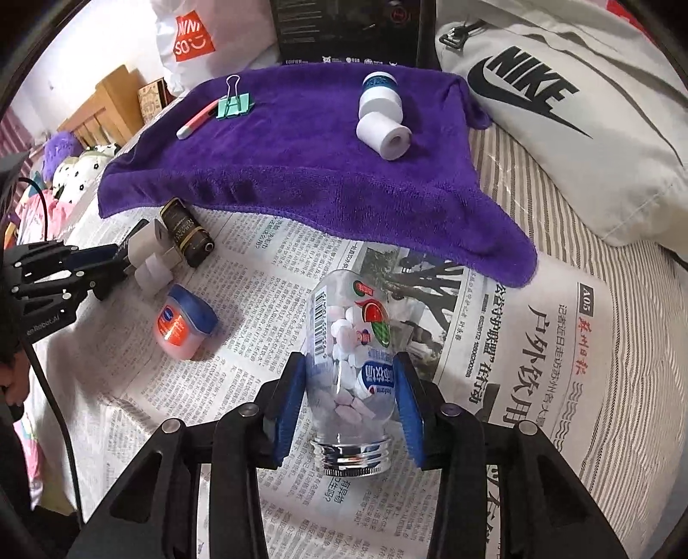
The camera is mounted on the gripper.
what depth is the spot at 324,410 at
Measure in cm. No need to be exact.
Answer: 10
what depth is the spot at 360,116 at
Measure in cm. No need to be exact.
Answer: 18
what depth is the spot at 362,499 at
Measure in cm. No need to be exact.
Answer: 9
